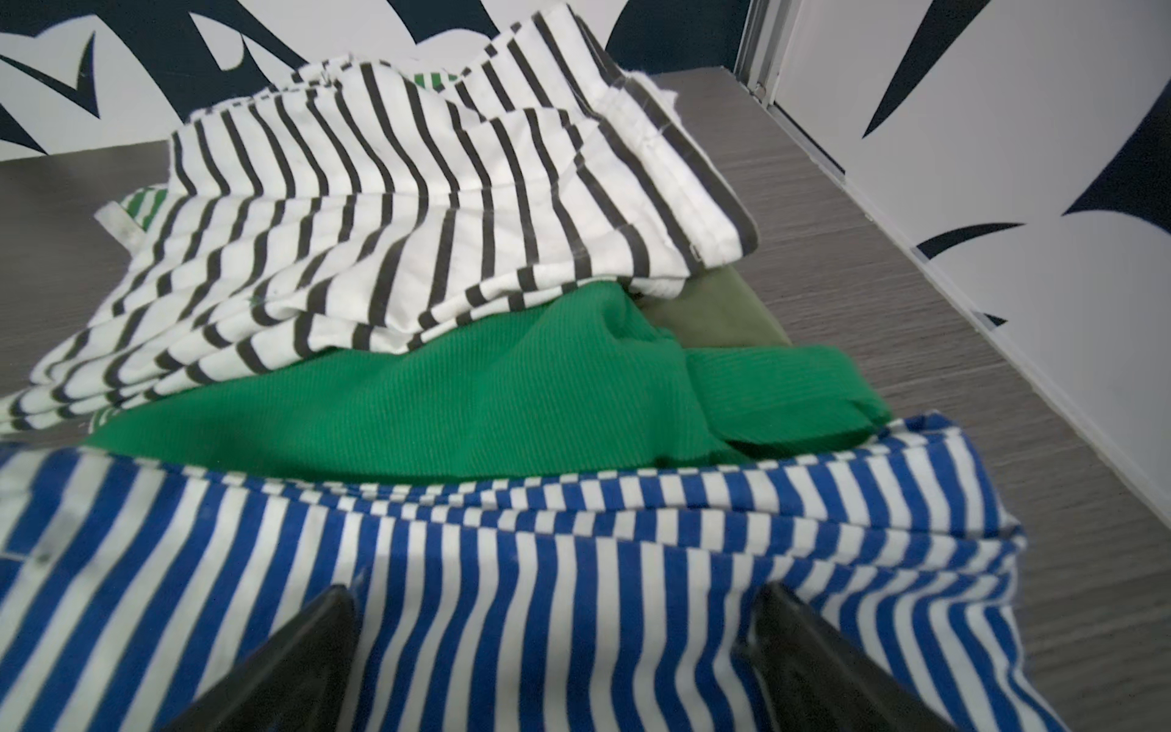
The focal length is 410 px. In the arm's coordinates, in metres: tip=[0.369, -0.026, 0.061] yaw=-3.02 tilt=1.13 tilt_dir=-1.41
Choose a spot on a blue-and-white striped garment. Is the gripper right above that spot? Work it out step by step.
Blue-and-white striped garment: pixel (571, 538)
Going straight down, the gripper lands at: (576, 603)
Offset right in the image ~ -0.001 m
Offset up in the image ~ 0.013 m
Image right, in the arm's axes = (cos(yaw), sin(yaw)) = (cos(-3.02), sin(-3.02)) = (-0.993, -0.121)
Image up, in the arm's axes = (-sin(yaw), cos(yaw)) = (0.121, -0.993)
Move = offset right * image right + offset up * image up = -0.001 * (-0.993, -0.121) + 0.013 * (0.121, -0.993) = (0.003, -0.013) m
Target = tip + move = (0.369, -0.026) + (0.003, -0.013) = (0.372, -0.039) m
Distance to move = sqrt(0.003**2 + (-0.013)**2) = 0.013 m
Lined up (within 0.02 m)? 0.013 < 0.02, so yes
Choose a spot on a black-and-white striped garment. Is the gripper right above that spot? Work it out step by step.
Black-and-white striped garment: pixel (412, 221)
Going straight down, the gripper lands at: (576, 603)
Offset right in the image ~ -0.078 m
Offset up in the image ~ 0.152 m
Image right, in the arm's axes = (cos(yaw), sin(yaw)) = (cos(-3.02), sin(-3.02)) = (-0.993, -0.121)
Image up, in the arm's axes = (-sin(yaw), cos(yaw)) = (0.121, -0.993)
Move = offset right * image right + offset up * image up = -0.078 * (-0.993, -0.121) + 0.152 * (0.121, -0.993) = (0.096, -0.141) m
Target = tip + move = (0.369, -0.026) + (0.096, -0.141) = (0.465, -0.167) m
Distance to move = sqrt(0.096**2 + (-0.141)**2) = 0.171 m
Lined up (within 0.02 m)? 0.171 >= 0.02, so no
